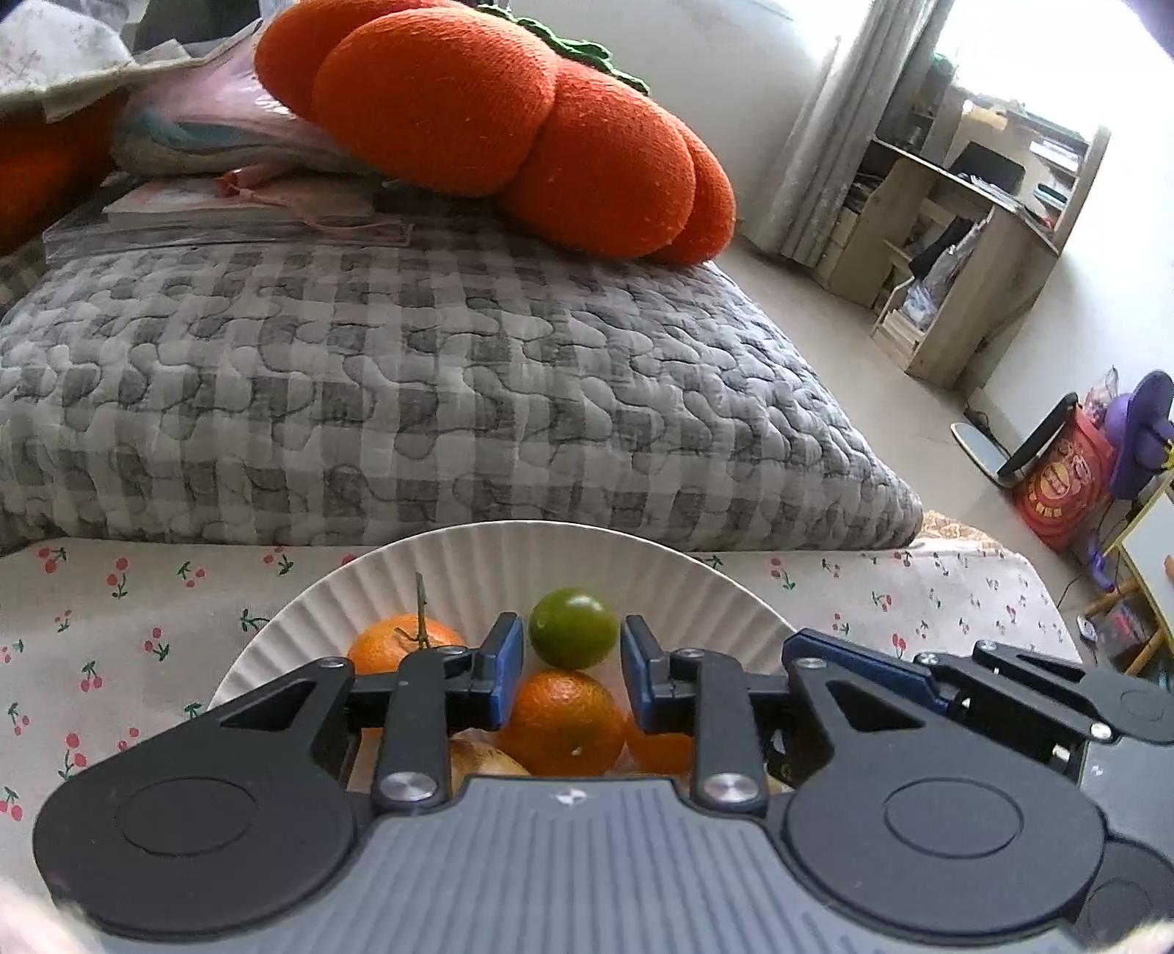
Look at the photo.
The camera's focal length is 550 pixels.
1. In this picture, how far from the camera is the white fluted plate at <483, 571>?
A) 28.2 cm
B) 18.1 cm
B
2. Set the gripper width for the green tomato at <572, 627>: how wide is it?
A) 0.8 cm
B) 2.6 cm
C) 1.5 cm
B
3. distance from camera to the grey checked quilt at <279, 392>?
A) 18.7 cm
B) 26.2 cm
A
